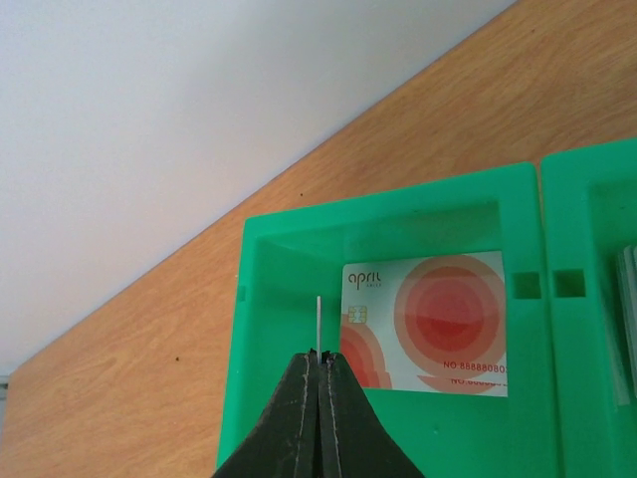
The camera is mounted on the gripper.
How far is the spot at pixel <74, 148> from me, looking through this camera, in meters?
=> 0.233 m
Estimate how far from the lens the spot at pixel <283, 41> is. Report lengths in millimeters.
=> 204 mm
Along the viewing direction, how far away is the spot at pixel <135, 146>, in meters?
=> 0.244 m
